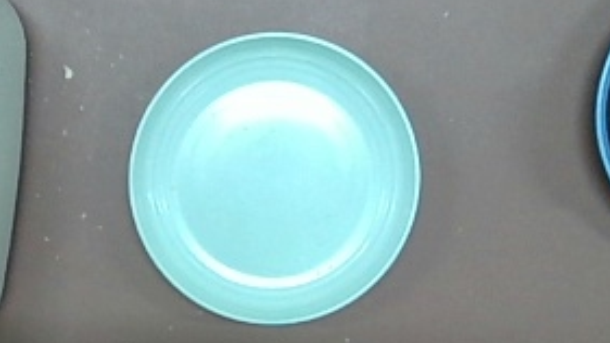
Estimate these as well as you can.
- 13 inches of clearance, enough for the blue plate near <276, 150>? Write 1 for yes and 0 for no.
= 1
